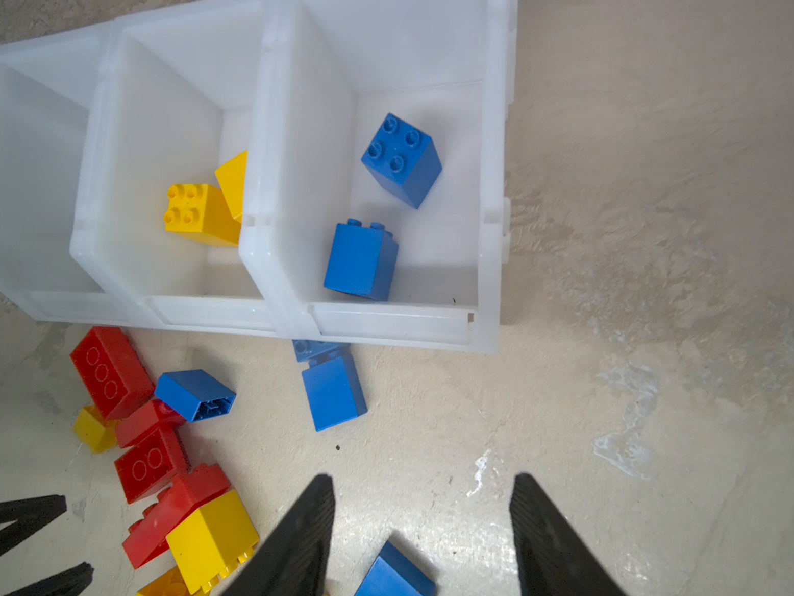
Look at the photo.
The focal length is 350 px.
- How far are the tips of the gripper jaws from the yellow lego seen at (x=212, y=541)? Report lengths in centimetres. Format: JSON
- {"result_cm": 20.4}
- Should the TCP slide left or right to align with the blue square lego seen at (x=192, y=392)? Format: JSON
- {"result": "left"}
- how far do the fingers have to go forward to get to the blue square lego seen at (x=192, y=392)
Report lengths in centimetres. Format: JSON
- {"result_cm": 12.5}
